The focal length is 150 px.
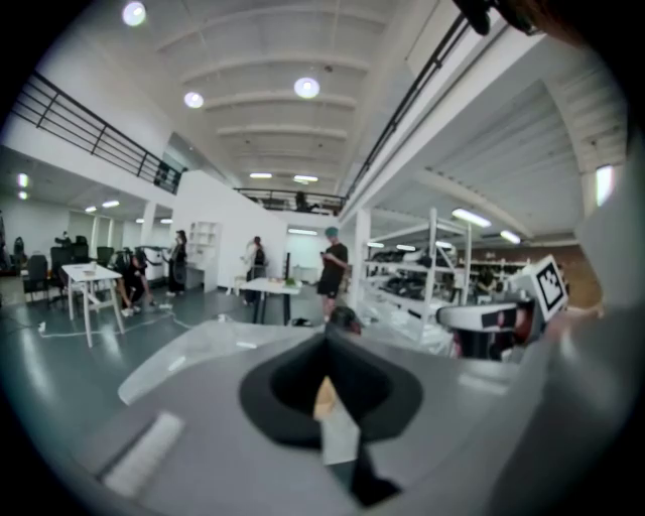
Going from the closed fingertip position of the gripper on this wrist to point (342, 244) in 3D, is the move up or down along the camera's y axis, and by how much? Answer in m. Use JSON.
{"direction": "up", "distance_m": 0.269}

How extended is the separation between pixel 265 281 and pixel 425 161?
258.5cm

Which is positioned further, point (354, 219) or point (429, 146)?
point (354, 219)

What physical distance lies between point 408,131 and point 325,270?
2.035 meters

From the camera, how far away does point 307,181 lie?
845.5 cm

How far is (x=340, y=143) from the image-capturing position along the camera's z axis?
17.848 feet

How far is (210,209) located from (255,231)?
1547mm

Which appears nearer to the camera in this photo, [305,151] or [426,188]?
[426,188]

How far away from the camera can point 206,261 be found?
3.483 meters

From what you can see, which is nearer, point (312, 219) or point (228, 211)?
point (228, 211)

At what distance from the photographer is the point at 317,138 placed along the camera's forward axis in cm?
523.5

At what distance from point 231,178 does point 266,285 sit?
7.623 meters

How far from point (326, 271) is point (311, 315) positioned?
137.4 centimetres

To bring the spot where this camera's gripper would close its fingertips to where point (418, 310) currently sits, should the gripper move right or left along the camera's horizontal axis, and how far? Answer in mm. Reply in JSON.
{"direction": "right", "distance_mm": 914}

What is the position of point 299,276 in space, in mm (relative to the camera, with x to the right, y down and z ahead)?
(-1024, 761, 6423)

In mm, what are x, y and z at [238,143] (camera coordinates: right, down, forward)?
(-3809, -5170, 5267)

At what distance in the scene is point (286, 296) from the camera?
194.6 centimetres

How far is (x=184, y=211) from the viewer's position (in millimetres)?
3463

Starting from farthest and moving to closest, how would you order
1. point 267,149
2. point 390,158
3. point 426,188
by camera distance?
point 267,149
point 426,188
point 390,158

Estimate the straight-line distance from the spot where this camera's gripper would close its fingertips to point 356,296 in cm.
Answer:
326.9

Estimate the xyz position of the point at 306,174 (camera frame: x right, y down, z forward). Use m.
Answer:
(-0.946, -4.762, 7.875)

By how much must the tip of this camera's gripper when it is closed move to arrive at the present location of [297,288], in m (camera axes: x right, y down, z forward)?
(-0.332, 0.321, 1.752)

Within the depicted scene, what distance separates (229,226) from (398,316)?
4.505m

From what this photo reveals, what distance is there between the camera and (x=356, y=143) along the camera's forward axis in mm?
4065

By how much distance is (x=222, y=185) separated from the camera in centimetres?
364.3

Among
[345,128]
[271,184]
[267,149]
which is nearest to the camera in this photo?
[345,128]

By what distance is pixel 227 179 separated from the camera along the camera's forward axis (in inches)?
250.41
